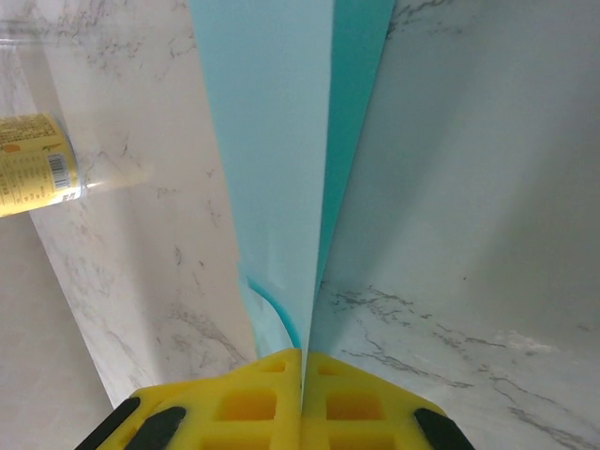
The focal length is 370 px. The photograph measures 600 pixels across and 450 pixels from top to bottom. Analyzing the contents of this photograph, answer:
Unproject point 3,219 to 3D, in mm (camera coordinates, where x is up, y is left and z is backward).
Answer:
(13, 473, -583)

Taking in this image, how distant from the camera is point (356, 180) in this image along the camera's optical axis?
0.107m

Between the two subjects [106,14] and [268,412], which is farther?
[106,14]

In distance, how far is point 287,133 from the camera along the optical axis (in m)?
0.118

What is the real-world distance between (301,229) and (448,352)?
5.9 centimetres

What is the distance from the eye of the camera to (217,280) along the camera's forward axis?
188 millimetres

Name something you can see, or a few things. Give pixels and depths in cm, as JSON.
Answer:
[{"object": "can", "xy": [32, 164], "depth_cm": 27.4}, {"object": "plane", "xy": [272, 141], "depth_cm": 12.4}]

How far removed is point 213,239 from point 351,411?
12.2 centimetres

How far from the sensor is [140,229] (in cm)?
24.4

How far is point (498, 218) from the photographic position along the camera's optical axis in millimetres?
83

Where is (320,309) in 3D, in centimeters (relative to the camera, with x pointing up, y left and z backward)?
(-3.1, -0.8, -13.8)

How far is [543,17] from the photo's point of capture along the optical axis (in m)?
0.066

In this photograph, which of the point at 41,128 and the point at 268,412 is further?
the point at 41,128

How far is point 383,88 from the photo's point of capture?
0.092 meters

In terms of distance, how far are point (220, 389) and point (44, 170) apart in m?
0.287

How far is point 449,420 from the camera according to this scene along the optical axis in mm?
60

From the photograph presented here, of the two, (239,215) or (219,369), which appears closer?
(239,215)

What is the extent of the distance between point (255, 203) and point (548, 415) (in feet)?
0.358
